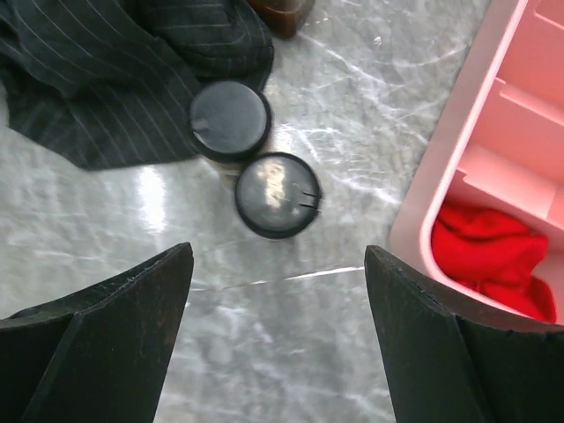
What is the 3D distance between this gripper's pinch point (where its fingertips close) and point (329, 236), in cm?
11.9

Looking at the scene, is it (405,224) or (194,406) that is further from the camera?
(194,406)

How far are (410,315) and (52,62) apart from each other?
229 mm

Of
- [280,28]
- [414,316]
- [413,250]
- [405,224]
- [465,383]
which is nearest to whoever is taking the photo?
[465,383]

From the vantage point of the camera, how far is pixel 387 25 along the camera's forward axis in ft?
0.93

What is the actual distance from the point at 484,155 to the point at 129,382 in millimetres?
279

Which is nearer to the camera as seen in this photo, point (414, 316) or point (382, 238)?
point (414, 316)

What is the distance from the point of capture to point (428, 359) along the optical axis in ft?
0.26

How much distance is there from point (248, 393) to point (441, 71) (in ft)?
0.95

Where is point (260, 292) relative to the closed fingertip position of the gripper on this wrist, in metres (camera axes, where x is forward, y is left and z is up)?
(0.107, 0.016, -0.043)

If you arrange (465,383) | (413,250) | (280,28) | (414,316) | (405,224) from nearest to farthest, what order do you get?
(465,383)
(414,316)
(413,250)
(405,224)
(280,28)

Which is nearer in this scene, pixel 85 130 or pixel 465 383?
pixel 465 383

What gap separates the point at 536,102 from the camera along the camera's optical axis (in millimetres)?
276

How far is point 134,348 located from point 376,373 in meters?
0.21

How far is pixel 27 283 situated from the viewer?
24.9 cm

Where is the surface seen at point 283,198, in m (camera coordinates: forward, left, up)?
(0.157, 0.002, 0.005)

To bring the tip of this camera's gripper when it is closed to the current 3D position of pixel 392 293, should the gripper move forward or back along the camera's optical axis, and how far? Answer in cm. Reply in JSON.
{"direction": "back", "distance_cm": 4.2}

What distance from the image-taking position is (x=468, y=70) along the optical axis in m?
0.25

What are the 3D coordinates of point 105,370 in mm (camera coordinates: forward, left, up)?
(82, 44, -38)

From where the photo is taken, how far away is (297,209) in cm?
15.7

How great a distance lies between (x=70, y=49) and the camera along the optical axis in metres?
0.20

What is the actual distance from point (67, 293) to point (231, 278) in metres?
0.12

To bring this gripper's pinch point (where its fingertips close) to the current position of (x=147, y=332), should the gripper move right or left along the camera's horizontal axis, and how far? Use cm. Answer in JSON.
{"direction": "left", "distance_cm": 3.7}

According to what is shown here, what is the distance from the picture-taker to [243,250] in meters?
0.26

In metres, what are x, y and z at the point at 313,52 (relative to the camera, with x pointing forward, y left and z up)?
(0.277, -0.020, 0.126)

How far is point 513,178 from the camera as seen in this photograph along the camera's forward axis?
26.9 centimetres

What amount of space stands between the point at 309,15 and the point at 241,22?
0.233 feet
